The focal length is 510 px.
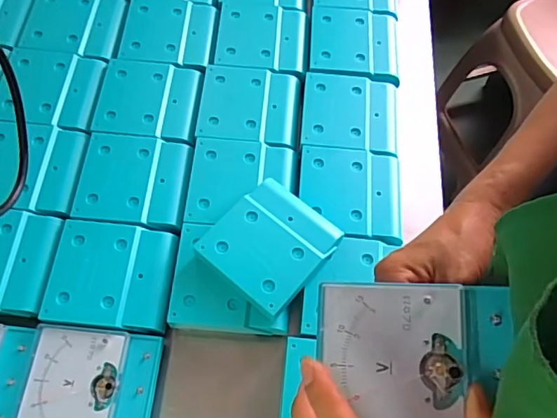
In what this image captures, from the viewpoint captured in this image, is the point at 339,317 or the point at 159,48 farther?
the point at 159,48

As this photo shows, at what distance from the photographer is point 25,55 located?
583mm

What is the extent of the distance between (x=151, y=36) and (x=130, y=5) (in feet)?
0.198

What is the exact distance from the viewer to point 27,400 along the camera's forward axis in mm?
442

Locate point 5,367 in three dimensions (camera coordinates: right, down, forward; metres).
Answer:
(-0.245, 0.142, 0.455)

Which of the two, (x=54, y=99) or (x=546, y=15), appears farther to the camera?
(x=546, y=15)

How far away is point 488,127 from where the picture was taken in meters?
1.556

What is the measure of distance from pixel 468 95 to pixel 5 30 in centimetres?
133.6

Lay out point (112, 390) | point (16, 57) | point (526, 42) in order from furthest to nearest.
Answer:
point (526, 42) > point (16, 57) > point (112, 390)

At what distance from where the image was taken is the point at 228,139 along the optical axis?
0.555 meters

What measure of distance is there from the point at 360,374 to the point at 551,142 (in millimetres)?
214

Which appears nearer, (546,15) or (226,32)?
(226,32)

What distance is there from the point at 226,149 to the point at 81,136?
6.27 inches

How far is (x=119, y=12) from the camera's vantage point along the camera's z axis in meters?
0.623

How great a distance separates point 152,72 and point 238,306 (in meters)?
0.294

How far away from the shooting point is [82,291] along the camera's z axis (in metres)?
0.478

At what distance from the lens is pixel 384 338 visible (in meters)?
0.298

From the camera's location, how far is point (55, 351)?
1.513ft

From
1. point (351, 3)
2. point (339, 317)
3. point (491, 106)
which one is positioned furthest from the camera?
point (491, 106)

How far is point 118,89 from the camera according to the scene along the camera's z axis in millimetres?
577

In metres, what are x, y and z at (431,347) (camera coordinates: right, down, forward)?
(0.088, 0.080, 0.291)

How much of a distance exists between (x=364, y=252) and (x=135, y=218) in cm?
23.3

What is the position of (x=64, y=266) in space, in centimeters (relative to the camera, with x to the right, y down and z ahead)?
(-20.7, 5.6, 48.7)
